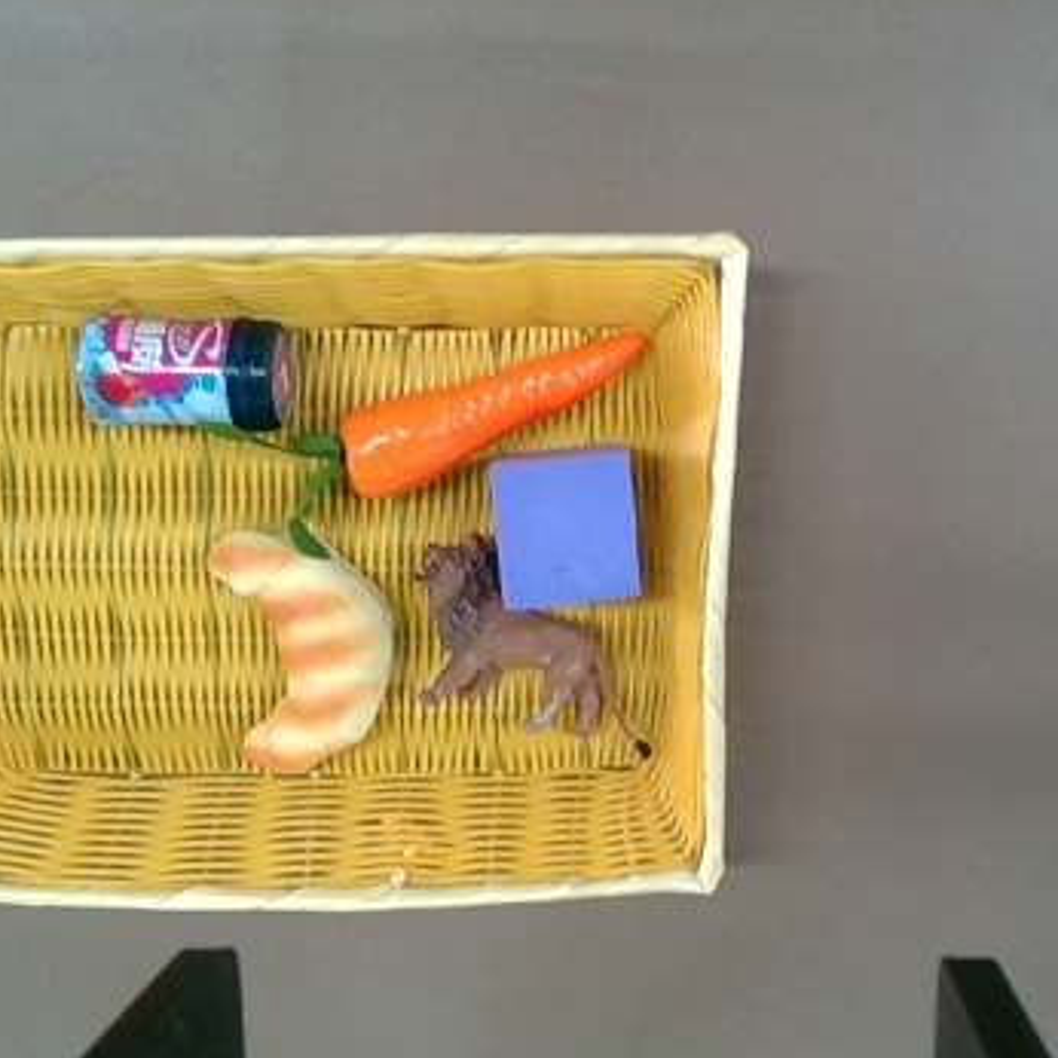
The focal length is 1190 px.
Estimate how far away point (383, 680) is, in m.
0.549
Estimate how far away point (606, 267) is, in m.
0.483
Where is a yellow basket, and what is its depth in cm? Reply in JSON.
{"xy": [44, 677], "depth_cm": 56.4}
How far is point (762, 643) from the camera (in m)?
0.583
